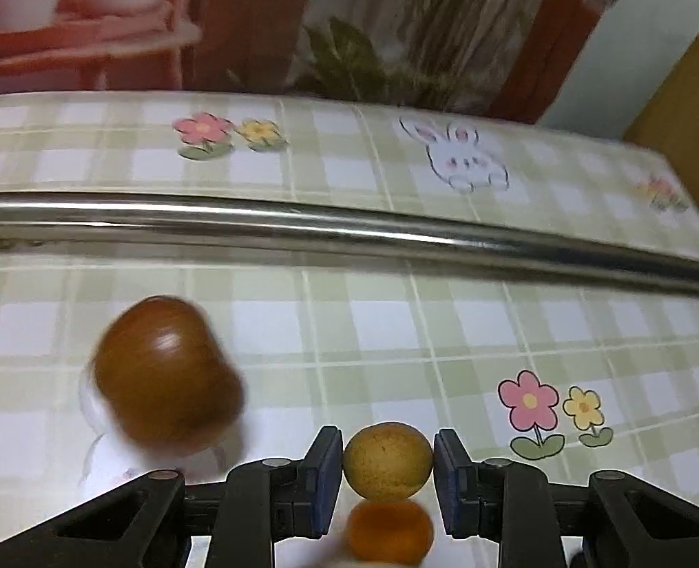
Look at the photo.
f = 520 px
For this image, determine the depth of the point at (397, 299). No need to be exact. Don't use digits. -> twelve inches
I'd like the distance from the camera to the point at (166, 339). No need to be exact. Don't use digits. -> seven inches
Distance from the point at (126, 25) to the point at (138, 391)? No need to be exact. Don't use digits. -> eighteen inches
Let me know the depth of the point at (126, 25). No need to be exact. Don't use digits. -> eighteen inches
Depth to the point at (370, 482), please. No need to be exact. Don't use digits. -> five inches
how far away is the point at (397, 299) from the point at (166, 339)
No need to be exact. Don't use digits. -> six inches
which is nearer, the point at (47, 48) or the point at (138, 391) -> the point at (138, 391)
